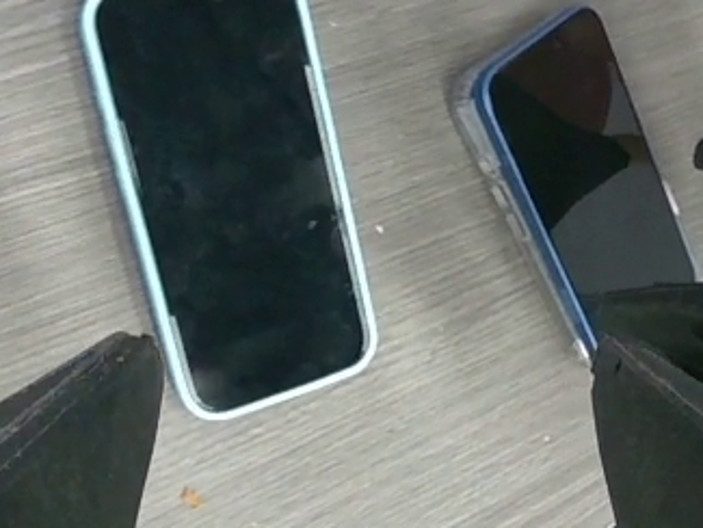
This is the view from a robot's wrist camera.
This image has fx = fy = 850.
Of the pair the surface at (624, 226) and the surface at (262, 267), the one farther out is the surface at (624, 226).
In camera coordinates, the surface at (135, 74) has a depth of 28 cm.
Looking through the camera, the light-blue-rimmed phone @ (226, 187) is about 29 cm away.
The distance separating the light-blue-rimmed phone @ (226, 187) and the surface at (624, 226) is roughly 17 cm.
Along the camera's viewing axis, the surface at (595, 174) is 35 cm out.
